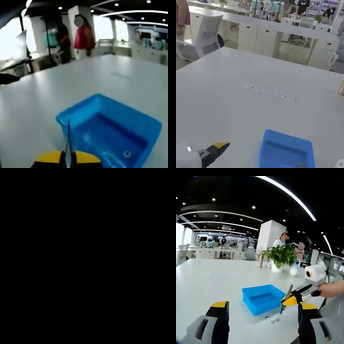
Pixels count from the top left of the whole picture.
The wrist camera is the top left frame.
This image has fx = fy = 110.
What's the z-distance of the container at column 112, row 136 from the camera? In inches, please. 7.8 in
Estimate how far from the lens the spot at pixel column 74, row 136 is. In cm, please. 16.3 cm
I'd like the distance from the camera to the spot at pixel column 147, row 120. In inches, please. 6.5 in
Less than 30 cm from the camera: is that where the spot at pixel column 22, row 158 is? Yes
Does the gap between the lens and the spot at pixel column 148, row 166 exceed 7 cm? Yes
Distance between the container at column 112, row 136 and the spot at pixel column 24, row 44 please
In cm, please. 87.8 cm
